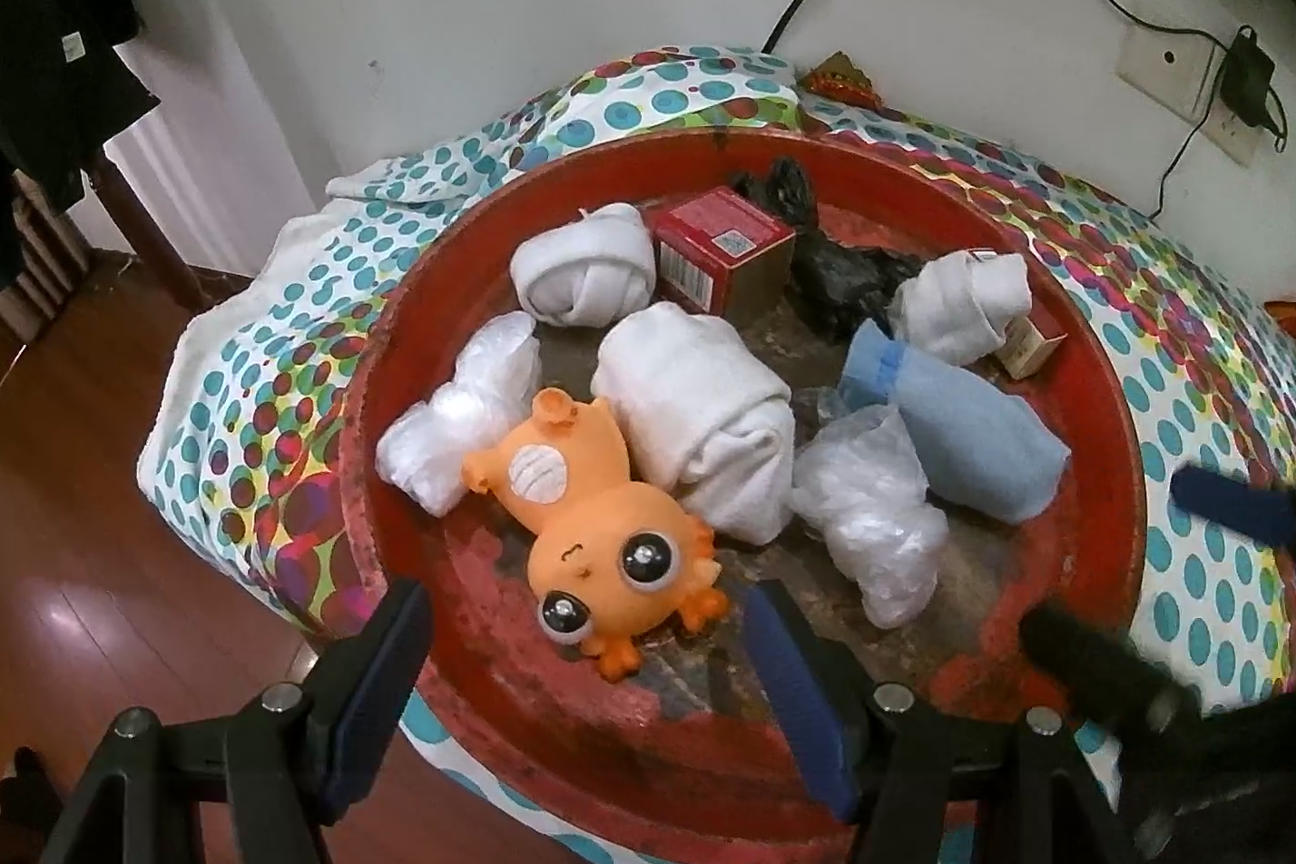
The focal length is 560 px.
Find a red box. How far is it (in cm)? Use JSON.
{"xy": [724, 259], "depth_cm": 20.1}
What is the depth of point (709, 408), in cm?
16.2
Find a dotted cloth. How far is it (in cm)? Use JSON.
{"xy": [240, 476], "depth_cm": 37.1}
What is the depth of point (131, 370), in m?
1.18
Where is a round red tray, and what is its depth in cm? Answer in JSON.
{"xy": [639, 762], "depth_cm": 15.1}
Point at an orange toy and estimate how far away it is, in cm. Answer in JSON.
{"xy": [619, 558], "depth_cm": 14.5}
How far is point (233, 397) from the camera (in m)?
0.40
